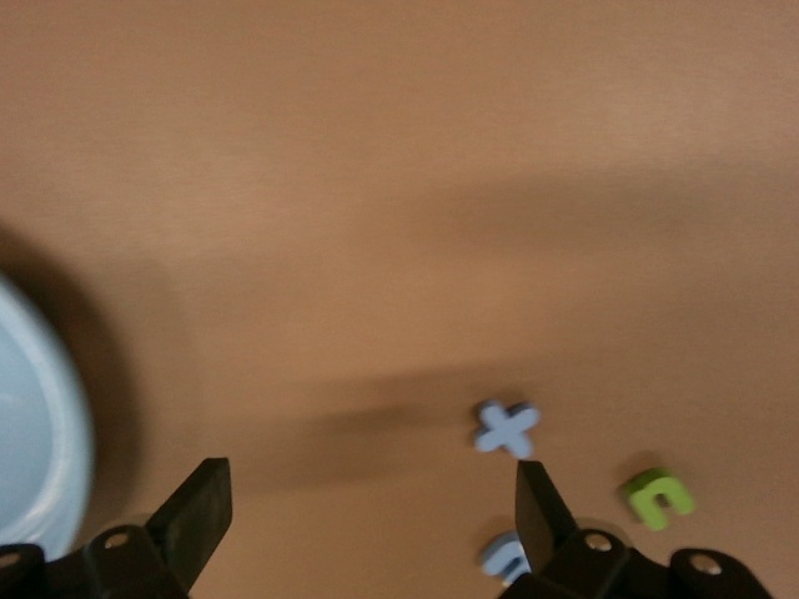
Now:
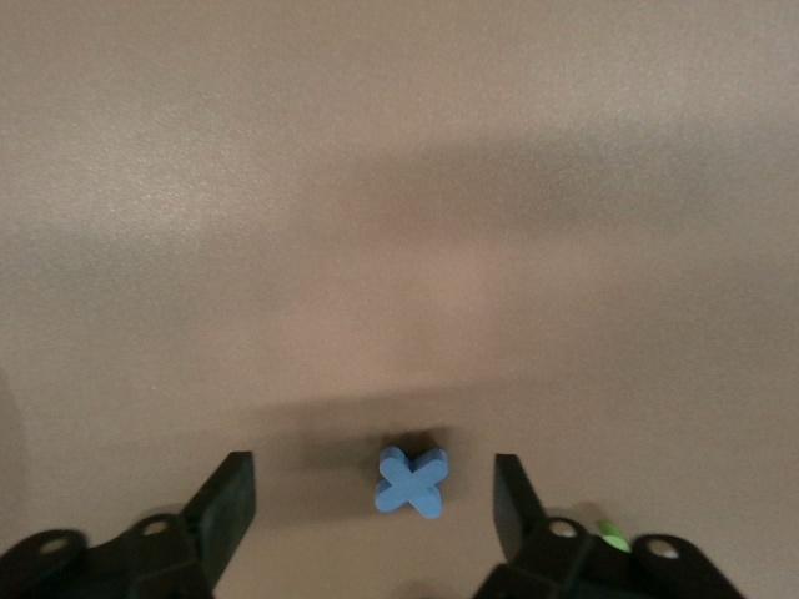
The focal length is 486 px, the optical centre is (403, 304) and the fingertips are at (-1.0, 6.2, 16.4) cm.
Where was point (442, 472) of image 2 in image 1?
[532, 418]
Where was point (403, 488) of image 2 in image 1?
[500, 431]
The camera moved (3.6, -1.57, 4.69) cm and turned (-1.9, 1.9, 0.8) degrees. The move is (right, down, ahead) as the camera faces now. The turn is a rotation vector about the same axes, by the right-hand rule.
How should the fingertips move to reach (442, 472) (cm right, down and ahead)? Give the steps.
In image 1: (532, 418)
Lens distortion: small
Without the rotation = (532, 418) rotated by (1.9, -1.9, -0.8) degrees = (515, 399)
Disparity in x = 515 - 442 = 73 px
Pixels from centre = 515 - 403 = 112 px
Depth = (focal length × move right - pixels from centre × move ahead) / disparity = (486 × 3.6 - 112 × 4.69) / 73 = (1749.6 - 525.28) / 73 = 1224.32 / 73 = 16.8 cm
Right of the camera = (x - centre x) × depth / focal length = (442 - 403) × 16.8 / 486 = 1.3 cm
Down from the camera = (y - centre y) × depth / focal length = (472 - 304) × 16.8 / 486 = 5.8 cm
From the fingertips = (right, down, depth) - fingertips = (1.3, 5.8, 16.8) - (-1.0, 6.2, 16.4) = (2.3, -0.4, 0.4) cm
Between the fingers? maybe
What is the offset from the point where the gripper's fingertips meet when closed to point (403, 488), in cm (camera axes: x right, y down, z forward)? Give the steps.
In image 1: (500, 431)
Lens distortion: small
Without the rotation = (500, 431) rotated by (1.9, -1.9, -0.8) degrees = (484, 412)
Disparity in x = 484 - 403 = 81 px
Pixels from centre = 484 - 403 = 81 px
Depth = (focal length × move right - pixels from centre × move ahead) / disparity = (486 × 3.6 - 81 × 4.69) / 81 = (1749.6 - 379.89) / 81 = 1369.71 / 81 = 16.9 cm
Right of the camera = (x - centre x) × depth / focal length = (403 - 403) × 16.9 / 486 = 0.0 cm
Down from the camera = (y - centre y) × depth / focal length = (488 - 304) × 16.9 / 486 = 6.4 cm
From the fingertips = (right, down, depth) - fingertips = (0.0, 6.4, 16.9) - (-1.0, 6.2, 16.4) = (1.0, 0.2, 0.5) cm
Between the fingers? yes
